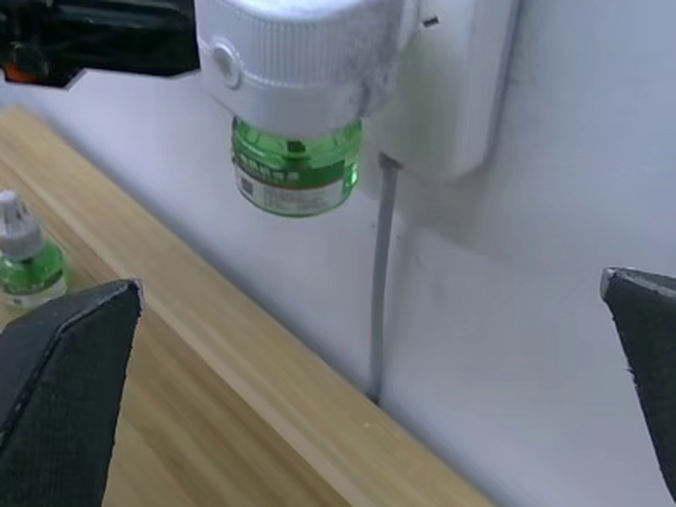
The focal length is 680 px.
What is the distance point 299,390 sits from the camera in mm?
387

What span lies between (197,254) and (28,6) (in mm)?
255

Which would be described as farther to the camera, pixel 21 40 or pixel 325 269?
pixel 325 269

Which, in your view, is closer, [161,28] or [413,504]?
[161,28]

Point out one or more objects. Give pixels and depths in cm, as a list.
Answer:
- white heater (295, 18): 17.2 cm
- green bottle (295, 166): 21.0 cm

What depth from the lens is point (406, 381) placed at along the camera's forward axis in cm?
39.9

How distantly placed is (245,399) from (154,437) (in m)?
0.05

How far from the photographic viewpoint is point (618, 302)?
104 mm

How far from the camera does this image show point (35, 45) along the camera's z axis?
24.4cm

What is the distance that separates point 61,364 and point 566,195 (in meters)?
0.22

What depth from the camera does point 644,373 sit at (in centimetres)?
9.7

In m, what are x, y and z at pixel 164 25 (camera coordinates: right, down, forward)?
(-0.063, -0.083, 0.238)

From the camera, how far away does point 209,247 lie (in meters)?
0.51

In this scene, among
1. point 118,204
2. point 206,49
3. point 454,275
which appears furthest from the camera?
point 118,204

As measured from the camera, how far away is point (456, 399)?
37.6 centimetres

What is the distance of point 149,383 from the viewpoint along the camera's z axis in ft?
1.27

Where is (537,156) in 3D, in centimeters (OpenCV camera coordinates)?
(7.6, -3.7, 25.6)

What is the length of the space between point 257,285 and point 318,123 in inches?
11.53
